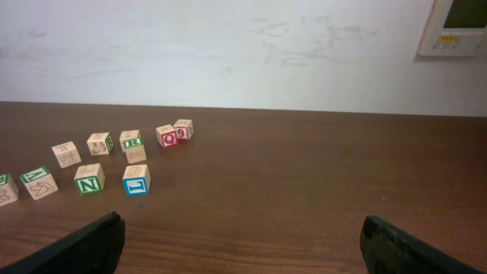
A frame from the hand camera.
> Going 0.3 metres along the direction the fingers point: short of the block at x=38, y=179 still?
no
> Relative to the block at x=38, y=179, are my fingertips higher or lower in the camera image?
lower
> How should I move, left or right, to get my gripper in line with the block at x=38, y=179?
left
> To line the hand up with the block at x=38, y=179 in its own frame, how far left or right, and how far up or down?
left by 0.283 metres and down by 0.124 metres
